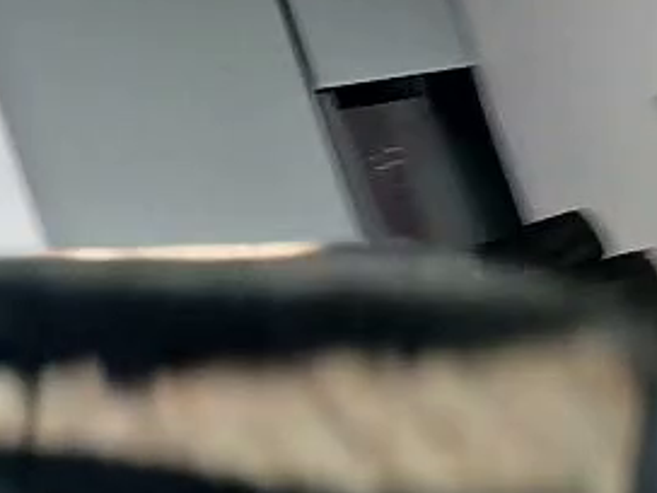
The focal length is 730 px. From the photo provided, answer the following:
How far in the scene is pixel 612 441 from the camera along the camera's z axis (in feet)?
0.168

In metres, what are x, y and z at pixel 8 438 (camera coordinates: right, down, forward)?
(-0.025, 0.015, 0.054)

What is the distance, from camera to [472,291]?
5.1cm

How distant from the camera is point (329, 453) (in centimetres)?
5.1

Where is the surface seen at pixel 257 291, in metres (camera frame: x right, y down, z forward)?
(-0.005, 0.003, 0.051)

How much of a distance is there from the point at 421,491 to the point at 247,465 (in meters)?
0.012

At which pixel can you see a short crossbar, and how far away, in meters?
(228, 407), 0.051 meters

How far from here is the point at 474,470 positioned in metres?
0.051

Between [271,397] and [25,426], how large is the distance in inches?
0.77

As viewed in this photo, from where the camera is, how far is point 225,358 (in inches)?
1.99

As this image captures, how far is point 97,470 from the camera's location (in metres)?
0.053

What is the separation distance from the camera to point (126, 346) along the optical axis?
0.168 feet

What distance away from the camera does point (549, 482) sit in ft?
0.168
